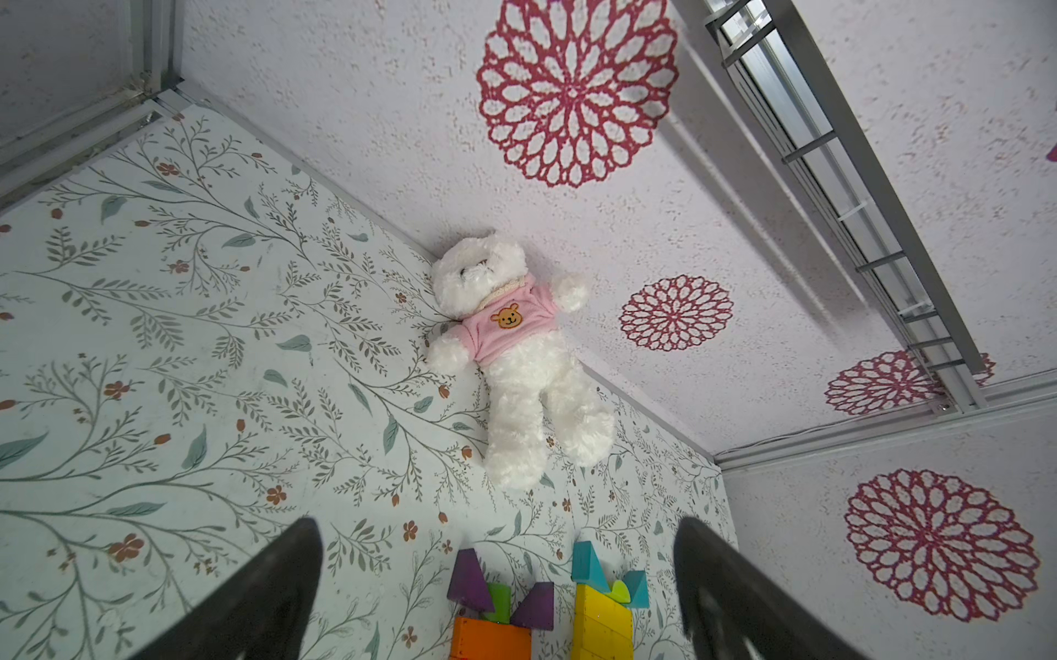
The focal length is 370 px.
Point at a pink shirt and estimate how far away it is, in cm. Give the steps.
Pixel: (523, 312)
Opposite edges: (470, 352), (552, 294)
Size in pixels = sqrt((552 - 470)^2 + (352 - 294)^2) = 100 px
Physical size ≈ 12.6 cm
Distance = focal length * physical size / size in pixels = 370 * 12.6 / 100 = 46.6 cm
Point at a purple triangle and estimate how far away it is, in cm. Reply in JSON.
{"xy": [534, 615], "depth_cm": 38.5}
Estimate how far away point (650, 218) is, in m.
0.491
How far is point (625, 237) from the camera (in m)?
0.516
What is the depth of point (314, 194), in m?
0.461
